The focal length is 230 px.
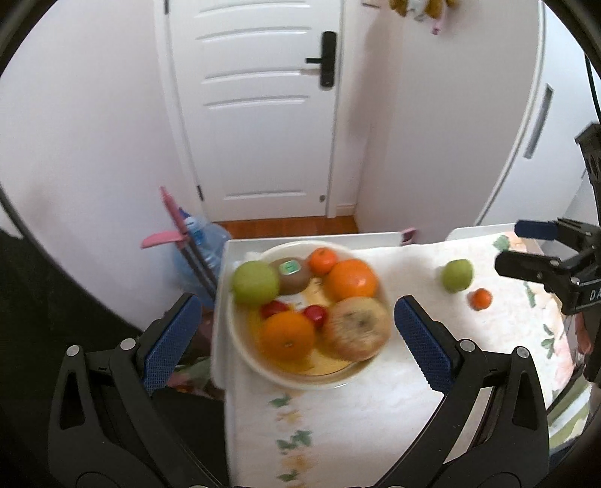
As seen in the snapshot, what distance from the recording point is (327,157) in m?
1.164

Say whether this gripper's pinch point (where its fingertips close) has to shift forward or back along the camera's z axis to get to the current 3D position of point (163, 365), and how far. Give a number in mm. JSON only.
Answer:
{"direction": "back", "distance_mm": 66}

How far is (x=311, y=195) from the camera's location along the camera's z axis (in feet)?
4.409

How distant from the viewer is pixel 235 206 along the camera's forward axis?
1.344 m

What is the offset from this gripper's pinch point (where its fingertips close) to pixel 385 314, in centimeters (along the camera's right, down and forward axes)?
(8.9, 5.2, 8.4)

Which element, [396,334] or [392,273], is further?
[392,273]

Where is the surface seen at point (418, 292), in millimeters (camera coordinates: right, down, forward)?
(173, 92, 296)

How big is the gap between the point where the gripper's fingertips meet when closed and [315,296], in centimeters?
17.0

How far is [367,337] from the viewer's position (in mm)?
195

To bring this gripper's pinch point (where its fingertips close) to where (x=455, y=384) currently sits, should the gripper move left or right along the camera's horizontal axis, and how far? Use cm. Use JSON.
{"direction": "right", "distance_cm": 4.7}

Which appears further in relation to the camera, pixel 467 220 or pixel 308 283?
pixel 467 220

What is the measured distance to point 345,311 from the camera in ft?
0.705

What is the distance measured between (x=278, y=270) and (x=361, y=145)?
103.8 cm

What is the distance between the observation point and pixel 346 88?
89.2 centimetres

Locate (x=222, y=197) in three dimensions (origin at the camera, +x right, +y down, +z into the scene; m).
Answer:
(-0.443, -0.187, 1.286)

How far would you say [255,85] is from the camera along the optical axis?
85.7 centimetres

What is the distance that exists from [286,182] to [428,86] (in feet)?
2.922

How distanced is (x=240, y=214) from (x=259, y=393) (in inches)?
49.78

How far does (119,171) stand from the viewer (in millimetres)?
569

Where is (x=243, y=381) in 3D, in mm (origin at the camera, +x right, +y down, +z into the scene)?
(-62, 168, 209)

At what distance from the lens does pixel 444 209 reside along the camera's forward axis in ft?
1.899

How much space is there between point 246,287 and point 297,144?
0.994m

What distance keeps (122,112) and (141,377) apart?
33.33 inches

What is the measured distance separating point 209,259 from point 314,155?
73.9cm

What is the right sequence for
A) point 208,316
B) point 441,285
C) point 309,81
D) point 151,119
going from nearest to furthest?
point 441,285 → point 151,119 → point 309,81 → point 208,316

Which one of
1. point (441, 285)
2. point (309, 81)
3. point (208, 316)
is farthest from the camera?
point (208, 316)
